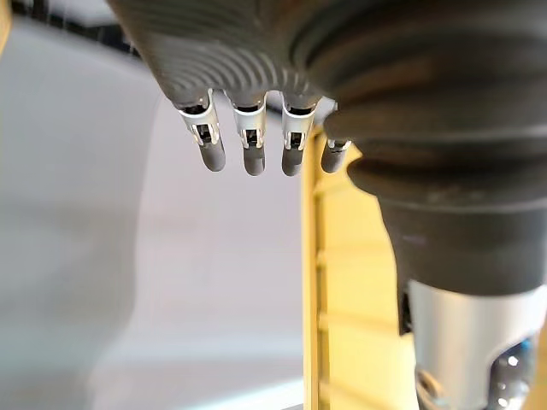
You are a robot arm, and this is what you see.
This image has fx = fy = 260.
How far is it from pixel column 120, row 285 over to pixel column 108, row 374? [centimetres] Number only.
20.4
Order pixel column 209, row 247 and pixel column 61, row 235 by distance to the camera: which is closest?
pixel column 61, row 235
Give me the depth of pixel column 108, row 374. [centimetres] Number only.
61.3
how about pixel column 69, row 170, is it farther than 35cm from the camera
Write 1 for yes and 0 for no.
1
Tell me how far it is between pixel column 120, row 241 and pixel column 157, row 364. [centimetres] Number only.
32.9
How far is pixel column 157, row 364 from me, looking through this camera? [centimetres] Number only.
66.2
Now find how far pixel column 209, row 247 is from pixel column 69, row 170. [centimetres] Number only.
39.3
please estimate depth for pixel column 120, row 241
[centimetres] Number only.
66.7
